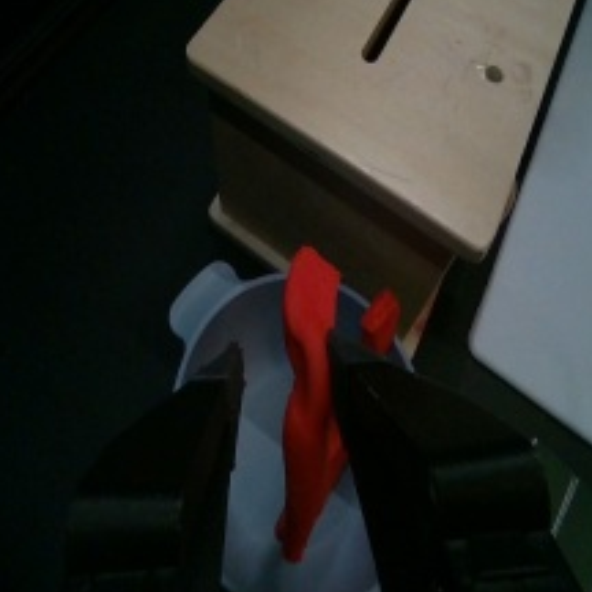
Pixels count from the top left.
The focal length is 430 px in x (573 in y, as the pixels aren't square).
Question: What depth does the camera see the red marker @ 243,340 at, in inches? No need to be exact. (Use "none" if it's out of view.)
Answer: none

